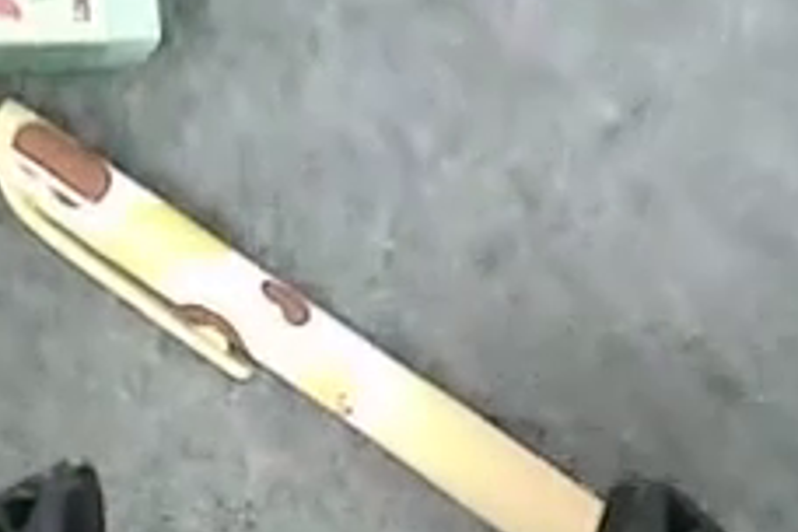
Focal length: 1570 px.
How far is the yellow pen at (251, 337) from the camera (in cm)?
23.3
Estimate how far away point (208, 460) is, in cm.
22.3
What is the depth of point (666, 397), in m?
0.226
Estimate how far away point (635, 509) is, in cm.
12.6
